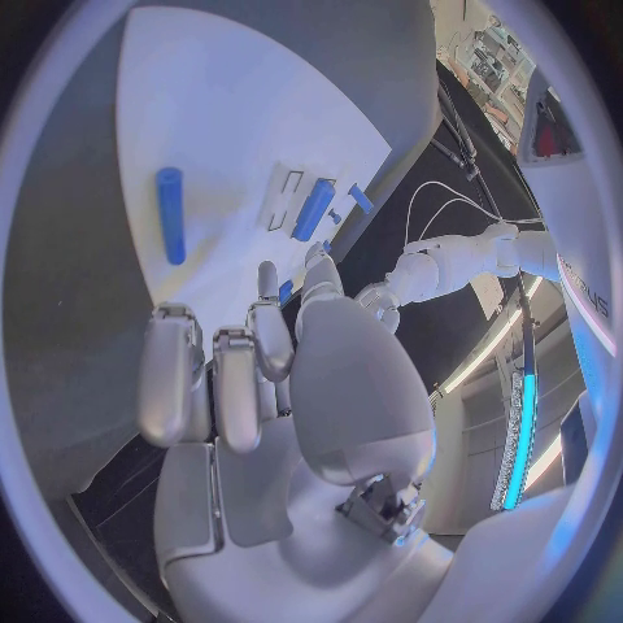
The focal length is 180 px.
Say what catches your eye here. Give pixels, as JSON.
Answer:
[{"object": "board", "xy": [219, 117]}]

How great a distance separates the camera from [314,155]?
5.59 inches

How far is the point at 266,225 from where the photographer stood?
0.16 meters

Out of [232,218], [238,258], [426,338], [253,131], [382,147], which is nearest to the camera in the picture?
[253,131]

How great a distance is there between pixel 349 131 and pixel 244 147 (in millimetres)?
125

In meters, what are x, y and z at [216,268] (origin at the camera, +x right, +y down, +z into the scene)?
(-0.087, -0.034, 0.157)

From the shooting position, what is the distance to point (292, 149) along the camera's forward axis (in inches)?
4.69

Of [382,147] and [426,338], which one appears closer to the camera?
[382,147]

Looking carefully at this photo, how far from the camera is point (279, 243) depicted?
8.96 inches

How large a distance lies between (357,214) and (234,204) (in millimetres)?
408

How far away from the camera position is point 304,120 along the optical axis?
10.1 cm

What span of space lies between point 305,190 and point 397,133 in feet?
0.80

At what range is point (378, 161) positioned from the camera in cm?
26.0

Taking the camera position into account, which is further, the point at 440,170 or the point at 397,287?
the point at 440,170

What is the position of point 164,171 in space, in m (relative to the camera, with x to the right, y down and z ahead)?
(-0.069, -0.055, 0.059)

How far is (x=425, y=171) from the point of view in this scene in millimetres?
507

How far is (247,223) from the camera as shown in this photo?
0.15 meters

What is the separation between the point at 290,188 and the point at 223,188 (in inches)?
2.27
